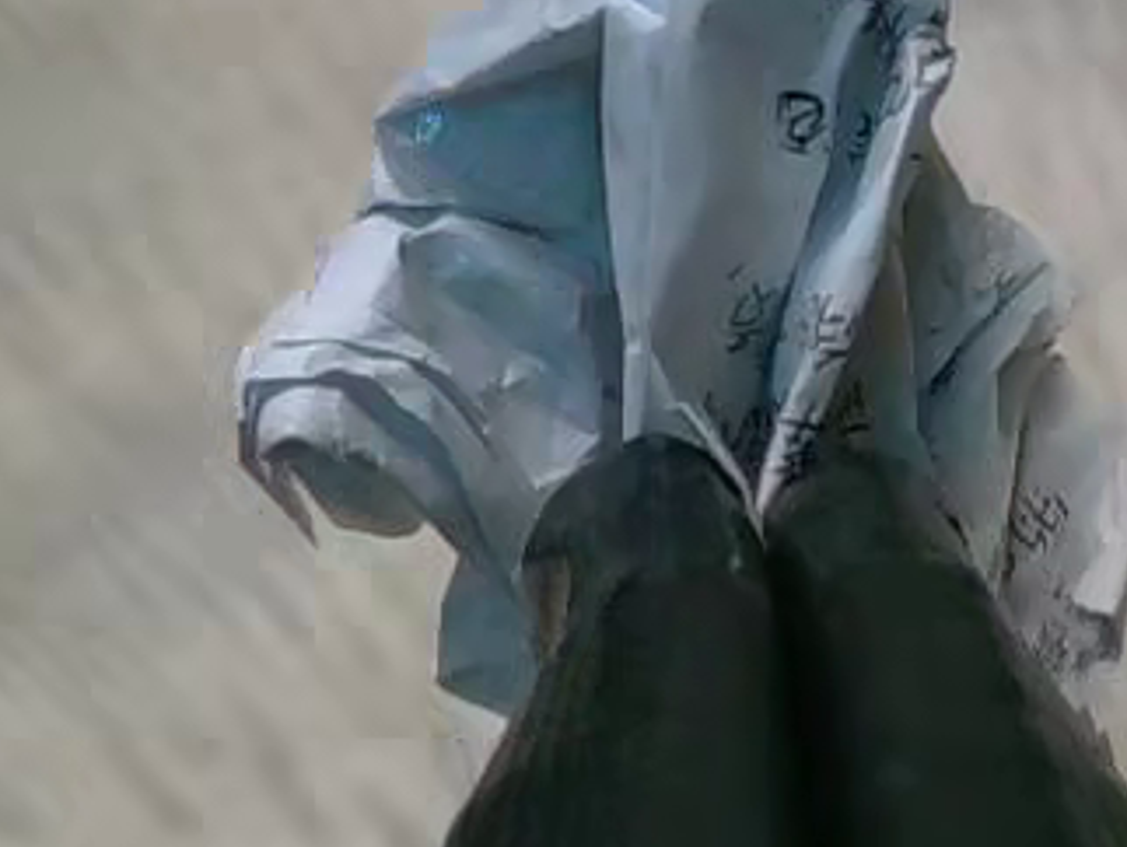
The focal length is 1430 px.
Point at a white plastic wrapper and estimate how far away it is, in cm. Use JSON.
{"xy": [670, 204], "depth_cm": 10.0}
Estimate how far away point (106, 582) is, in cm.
22.8
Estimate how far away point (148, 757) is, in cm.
20.2
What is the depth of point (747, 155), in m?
0.10
